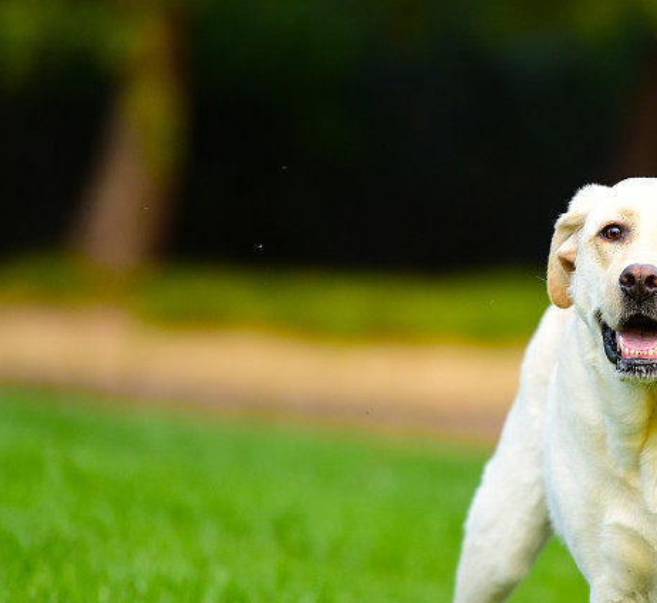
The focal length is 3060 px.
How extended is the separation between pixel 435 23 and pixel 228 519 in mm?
29441

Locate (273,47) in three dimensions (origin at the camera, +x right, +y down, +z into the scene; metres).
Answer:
(-0.77, -3.56, 42.93)

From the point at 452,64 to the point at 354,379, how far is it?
13.8 m

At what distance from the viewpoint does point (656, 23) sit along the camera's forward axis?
35122 mm

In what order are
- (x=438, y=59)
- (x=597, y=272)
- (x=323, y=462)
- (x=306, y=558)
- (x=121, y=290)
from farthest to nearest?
1. (x=438, y=59)
2. (x=121, y=290)
3. (x=323, y=462)
4. (x=306, y=558)
5. (x=597, y=272)

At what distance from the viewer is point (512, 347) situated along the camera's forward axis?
109 feet

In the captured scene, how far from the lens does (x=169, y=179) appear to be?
40228 millimetres

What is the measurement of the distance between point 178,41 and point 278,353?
6.16 m

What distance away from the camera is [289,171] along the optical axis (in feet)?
146

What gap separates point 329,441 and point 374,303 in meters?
13.0

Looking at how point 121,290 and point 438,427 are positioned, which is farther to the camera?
point 121,290

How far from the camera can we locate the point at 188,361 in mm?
31571

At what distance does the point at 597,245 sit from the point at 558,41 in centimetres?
3866

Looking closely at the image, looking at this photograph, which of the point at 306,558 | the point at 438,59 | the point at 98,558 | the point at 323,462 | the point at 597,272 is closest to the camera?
the point at 597,272

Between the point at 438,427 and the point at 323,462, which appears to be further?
the point at 438,427

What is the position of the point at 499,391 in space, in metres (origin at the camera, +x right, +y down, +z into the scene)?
(1.71, 0.90, 30.38)

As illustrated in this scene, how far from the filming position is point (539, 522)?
25.0 feet

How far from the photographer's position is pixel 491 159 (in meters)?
45.4

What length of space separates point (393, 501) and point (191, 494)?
2.36 metres

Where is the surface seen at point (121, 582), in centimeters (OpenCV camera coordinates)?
(-70, 95, 1037)

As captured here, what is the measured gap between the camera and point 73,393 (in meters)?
27.3

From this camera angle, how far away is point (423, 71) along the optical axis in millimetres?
44421
